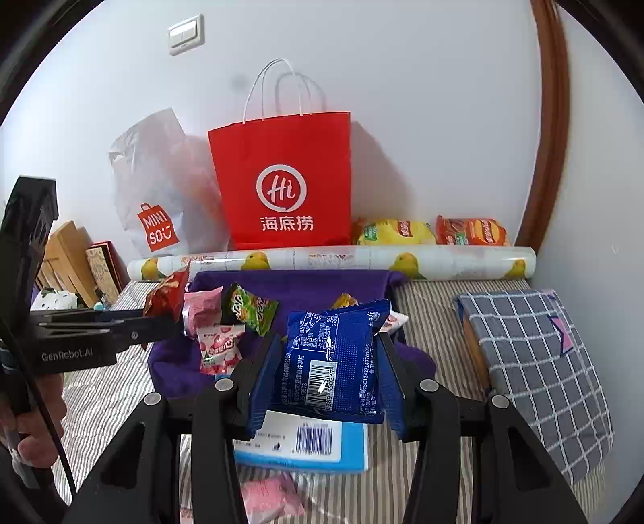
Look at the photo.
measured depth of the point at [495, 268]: 38.8 cm
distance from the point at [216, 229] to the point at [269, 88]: 29.8 cm
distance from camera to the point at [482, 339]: 26.7 cm
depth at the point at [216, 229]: 45.3 cm
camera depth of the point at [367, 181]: 48.3 cm
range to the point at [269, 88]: 36.6 cm
